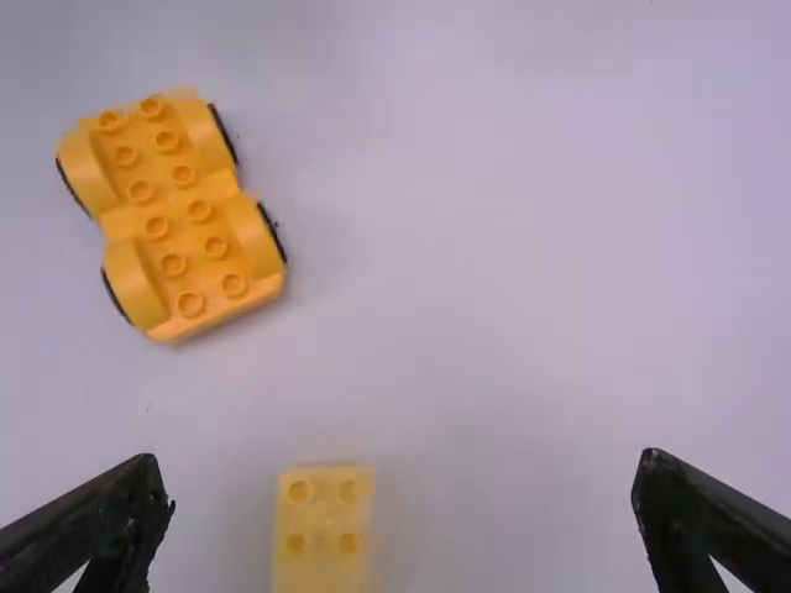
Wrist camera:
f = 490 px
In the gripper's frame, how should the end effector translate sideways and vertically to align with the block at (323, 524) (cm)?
Go 2.5 centimetres left and 6.1 centimetres down.
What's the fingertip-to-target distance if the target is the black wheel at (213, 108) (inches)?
roughly 6.6 inches
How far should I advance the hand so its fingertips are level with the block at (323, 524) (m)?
0.039 metres.
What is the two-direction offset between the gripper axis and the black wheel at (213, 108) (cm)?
Move 7.5 centimetres left and 5.8 centimetres up.
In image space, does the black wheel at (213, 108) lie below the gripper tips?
No.
